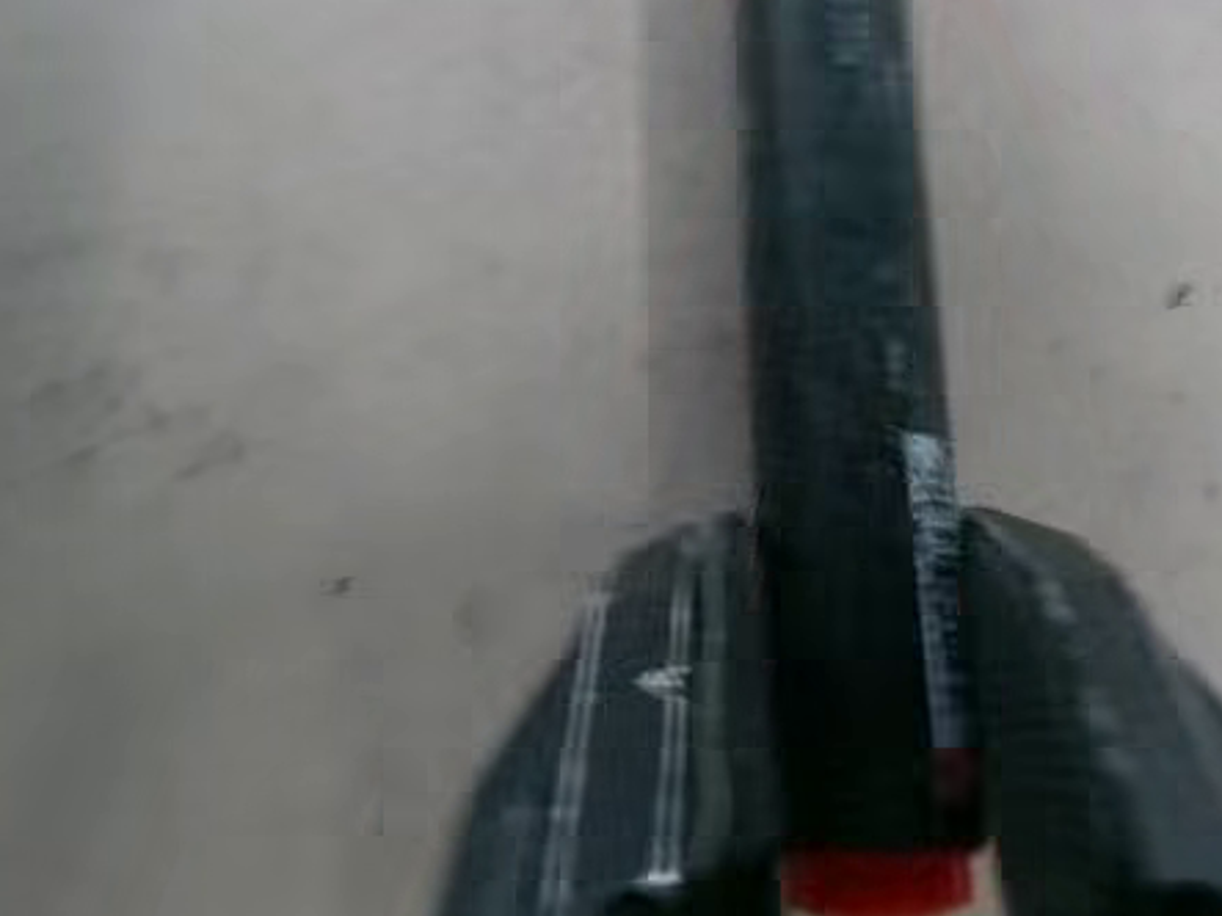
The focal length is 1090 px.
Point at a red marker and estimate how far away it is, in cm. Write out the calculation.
Position in the image: (834, 302)
Opposite edges: (751, 357), (938, 341)
Span in the image = √((938 − 751)² + (357 − 341)²) = 188 px
Real span ≈ 1.7 cm
Depth = focal length × real span / span in the image = 1090 × 1.7 / 188 = 9.9 cm
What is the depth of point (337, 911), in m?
0.09
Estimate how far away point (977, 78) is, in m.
0.12
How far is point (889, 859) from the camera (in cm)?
8.5
